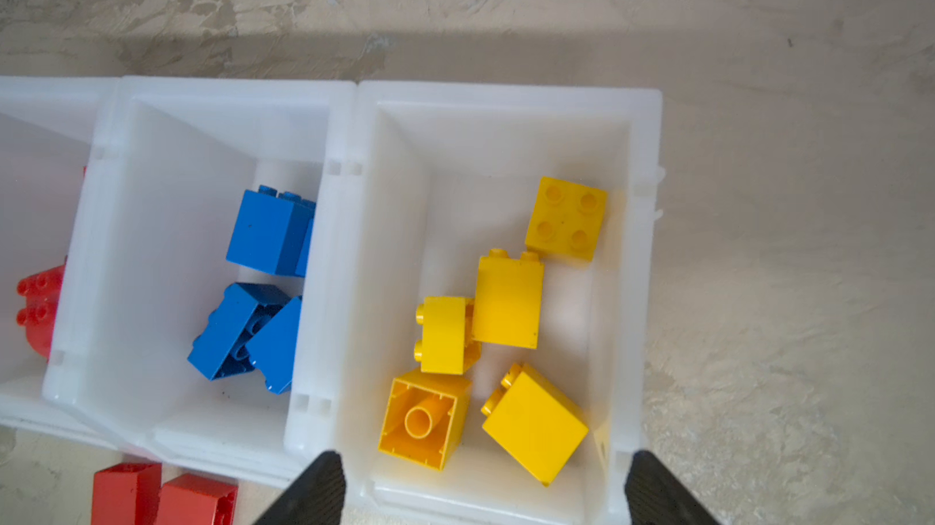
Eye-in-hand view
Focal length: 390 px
Q: Setting something down next to the square yellow brick at pixel (567, 218) but not between the square yellow brick at pixel (567, 218) and the blue brick at pixel (252, 304), which side of the square yellow brick at pixel (567, 218) should it go, right or left?
A: right B: left
A: A
Q: From the camera's view, which side of the square yellow brick at pixel (567, 218) should you push, left or right, to slide it toward the blue brick at pixel (252, 304)?
A: left B: right
A: B
